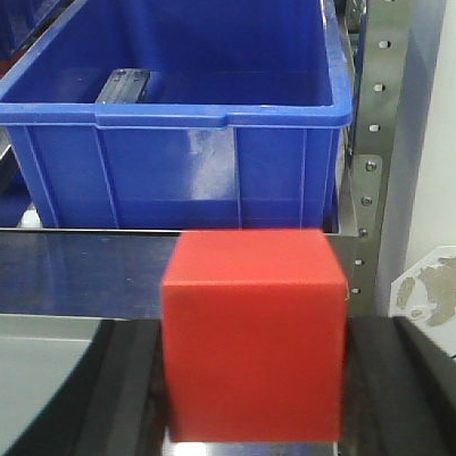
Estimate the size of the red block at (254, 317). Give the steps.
True size ~ 4.2 cm
Edge pixels: (254, 231), (254, 440)
Apparent size = 440 - 231 = 209 px
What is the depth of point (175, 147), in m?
0.549
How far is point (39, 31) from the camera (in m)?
1.122
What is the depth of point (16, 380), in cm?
41.3
